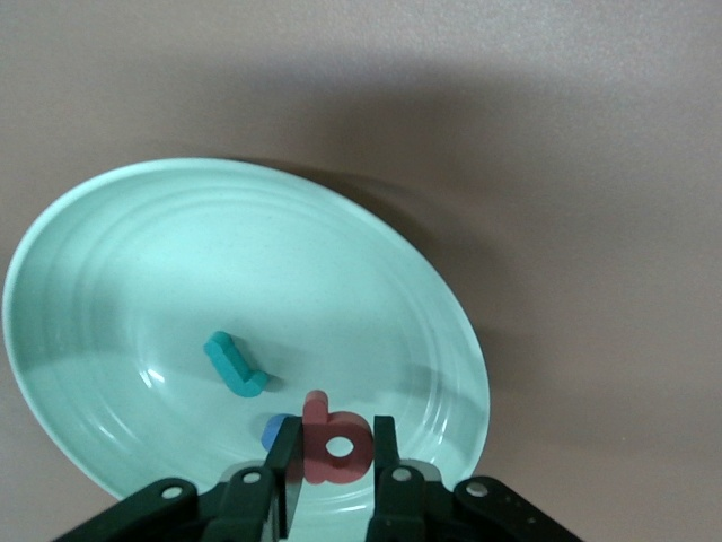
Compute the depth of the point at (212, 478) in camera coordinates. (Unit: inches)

8.9 inches

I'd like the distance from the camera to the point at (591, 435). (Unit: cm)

19.6 centimeters

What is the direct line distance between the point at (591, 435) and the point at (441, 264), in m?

0.109 meters

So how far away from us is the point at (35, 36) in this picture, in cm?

15.0 centimeters

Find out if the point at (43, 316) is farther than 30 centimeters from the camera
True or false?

False

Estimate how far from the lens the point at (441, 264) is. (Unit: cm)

16.9 centimeters

